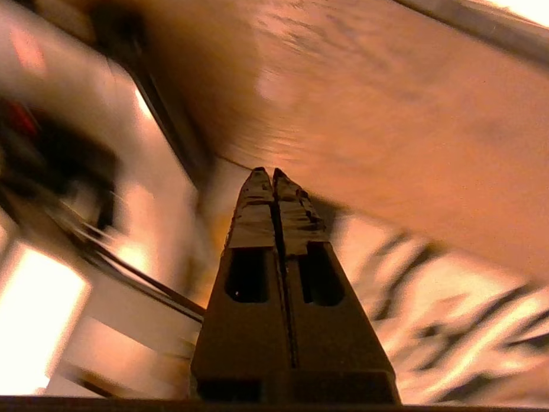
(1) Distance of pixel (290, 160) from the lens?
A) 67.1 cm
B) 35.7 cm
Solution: A
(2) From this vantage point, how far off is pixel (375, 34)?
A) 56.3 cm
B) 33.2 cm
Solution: A
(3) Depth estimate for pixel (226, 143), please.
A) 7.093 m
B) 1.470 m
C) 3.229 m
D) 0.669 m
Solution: D
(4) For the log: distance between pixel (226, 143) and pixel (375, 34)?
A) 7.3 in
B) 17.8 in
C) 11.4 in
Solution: C
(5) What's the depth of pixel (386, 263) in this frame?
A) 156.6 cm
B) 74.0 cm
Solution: B
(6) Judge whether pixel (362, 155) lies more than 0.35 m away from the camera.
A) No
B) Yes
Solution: B
